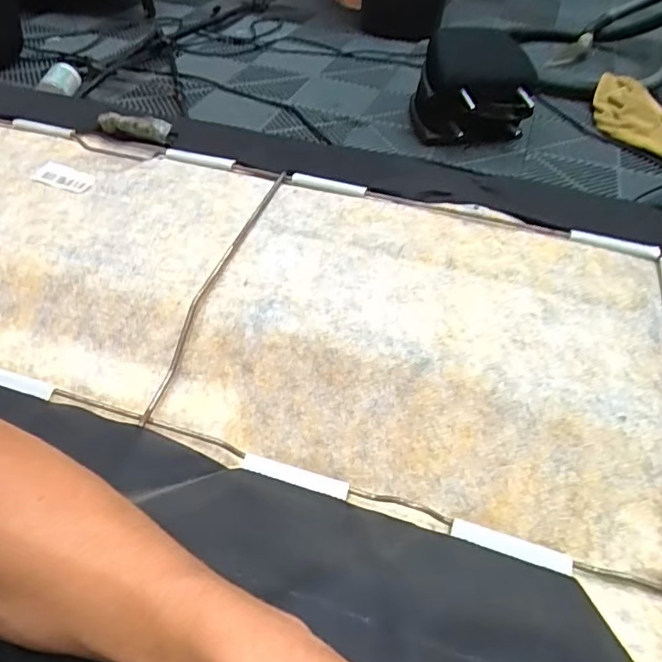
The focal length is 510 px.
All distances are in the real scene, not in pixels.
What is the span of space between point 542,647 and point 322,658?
5.58 inches

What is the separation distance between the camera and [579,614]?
11.76 inches

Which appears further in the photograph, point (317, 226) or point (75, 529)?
point (317, 226)

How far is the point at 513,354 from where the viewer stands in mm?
384

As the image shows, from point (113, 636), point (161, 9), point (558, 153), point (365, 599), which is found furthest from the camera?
point (161, 9)

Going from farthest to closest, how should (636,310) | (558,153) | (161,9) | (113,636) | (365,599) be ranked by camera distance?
(161,9) → (558,153) → (636,310) → (365,599) → (113,636)

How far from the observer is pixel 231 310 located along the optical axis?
0.404 meters

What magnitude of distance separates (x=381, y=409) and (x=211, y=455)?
12.7 centimetres

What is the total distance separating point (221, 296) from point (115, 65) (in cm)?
116.1

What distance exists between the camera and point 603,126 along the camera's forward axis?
1.271 metres

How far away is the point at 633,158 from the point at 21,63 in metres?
1.571

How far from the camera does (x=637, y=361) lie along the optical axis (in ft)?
1.280

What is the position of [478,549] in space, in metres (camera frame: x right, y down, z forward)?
(0.093, 0.139, 0.324)

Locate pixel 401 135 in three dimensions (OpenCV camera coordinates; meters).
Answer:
(0.168, -0.465, 1.263)

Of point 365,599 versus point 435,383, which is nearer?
point 365,599

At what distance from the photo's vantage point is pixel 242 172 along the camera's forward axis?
53.4 centimetres

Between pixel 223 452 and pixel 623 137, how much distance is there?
1280mm

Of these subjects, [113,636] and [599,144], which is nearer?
[113,636]

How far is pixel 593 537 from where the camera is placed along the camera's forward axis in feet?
1.118

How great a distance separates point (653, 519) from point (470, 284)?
20.9 cm

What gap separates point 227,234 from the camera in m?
0.463

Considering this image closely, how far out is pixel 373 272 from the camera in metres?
0.435

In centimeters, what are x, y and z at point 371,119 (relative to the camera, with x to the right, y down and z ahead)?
(10.0, -52.4, 131.2)
